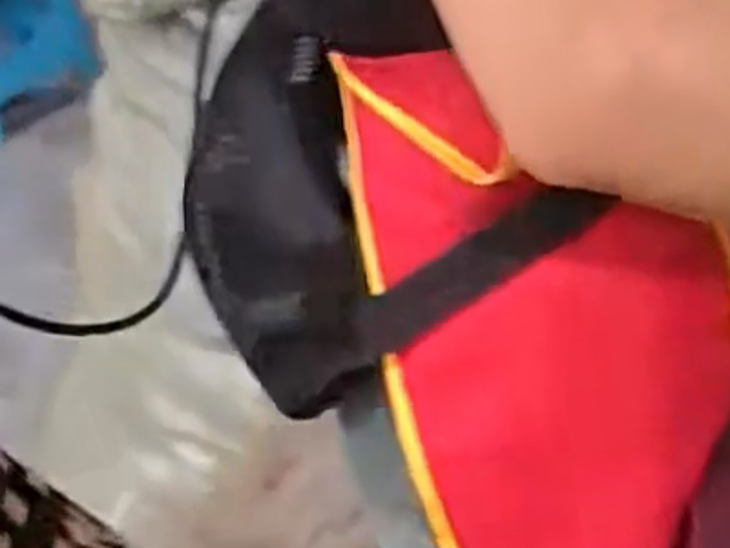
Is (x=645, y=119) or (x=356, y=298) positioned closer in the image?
(x=645, y=119)

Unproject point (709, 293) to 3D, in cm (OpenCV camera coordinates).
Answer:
(13.7, 0.8, 42.9)

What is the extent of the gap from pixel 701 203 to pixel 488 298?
0.475ft

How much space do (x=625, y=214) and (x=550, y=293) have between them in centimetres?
4.6

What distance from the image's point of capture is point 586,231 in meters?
0.416

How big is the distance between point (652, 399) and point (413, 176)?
0.451 feet

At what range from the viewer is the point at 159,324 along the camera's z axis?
1.217 metres

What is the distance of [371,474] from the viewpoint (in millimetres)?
539

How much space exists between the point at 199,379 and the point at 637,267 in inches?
34.49

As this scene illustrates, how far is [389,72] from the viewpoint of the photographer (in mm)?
419

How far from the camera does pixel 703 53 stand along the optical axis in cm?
27.6

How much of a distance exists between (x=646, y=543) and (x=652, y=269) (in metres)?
0.139

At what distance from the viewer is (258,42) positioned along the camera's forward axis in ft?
1.846

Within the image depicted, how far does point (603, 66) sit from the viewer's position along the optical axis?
278 millimetres

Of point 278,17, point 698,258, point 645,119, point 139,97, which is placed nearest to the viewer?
point 645,119

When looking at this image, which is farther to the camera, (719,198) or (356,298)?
(356,298)

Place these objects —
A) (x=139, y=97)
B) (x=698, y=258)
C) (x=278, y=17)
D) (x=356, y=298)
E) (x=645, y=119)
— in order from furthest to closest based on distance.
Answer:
(x=139, y=97) > (x=278, y=17) > (x=356, y=298) > (x=698, y=258) > (x=645, y=119)

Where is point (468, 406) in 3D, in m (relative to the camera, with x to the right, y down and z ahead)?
(0.045, 0.056, 0.469)

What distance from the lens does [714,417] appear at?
1.510 ft

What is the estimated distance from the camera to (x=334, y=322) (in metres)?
0.472

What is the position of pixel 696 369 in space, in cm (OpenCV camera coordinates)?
(13.8, 4.0, 44.9)
